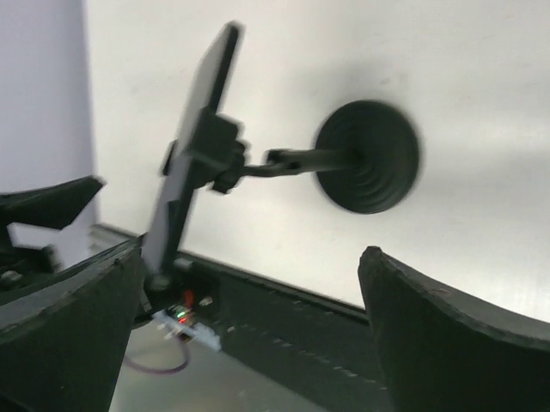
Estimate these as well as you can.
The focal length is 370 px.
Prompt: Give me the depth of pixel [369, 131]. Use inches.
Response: ~14.0 inches

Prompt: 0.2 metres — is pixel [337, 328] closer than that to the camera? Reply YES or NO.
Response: NO

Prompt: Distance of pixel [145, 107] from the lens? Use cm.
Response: ~59.8 centimetres

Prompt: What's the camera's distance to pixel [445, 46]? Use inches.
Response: ~12.6 inches

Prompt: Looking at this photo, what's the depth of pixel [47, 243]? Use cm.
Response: ~72.6 centimetres

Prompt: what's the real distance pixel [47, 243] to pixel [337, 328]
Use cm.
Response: ~62.3 centimetres

